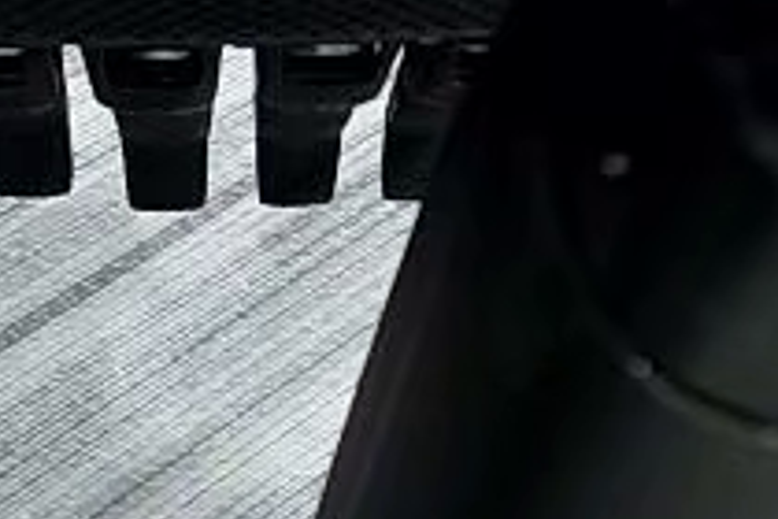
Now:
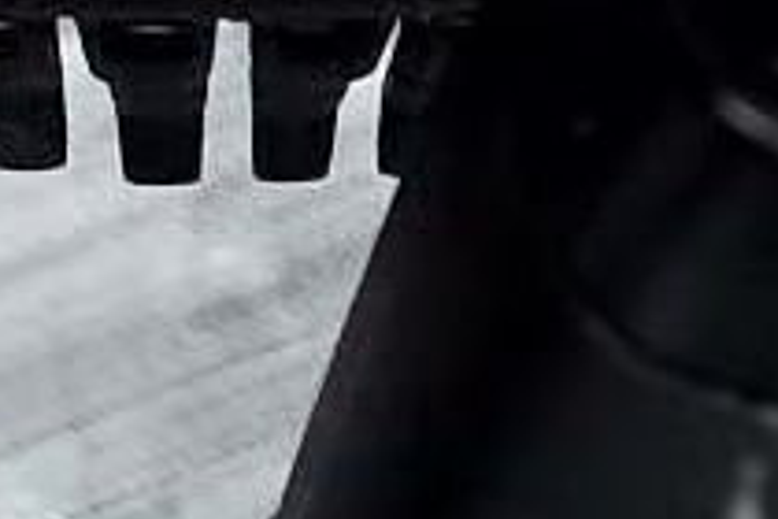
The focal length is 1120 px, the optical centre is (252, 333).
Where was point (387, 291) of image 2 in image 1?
on the gripper
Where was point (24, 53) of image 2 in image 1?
on the gripper
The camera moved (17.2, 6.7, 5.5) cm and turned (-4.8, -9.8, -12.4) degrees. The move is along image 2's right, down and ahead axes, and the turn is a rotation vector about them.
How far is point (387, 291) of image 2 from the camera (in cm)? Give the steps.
Same point in image 1: it moves with the camera, so can't triangulate
Depth by eye ≈ 6.4 cm
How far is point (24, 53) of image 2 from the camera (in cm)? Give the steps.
Same point in image 1: it moves with the camera, so can't triangulate
Depth by eye ≈ 12.2 cm
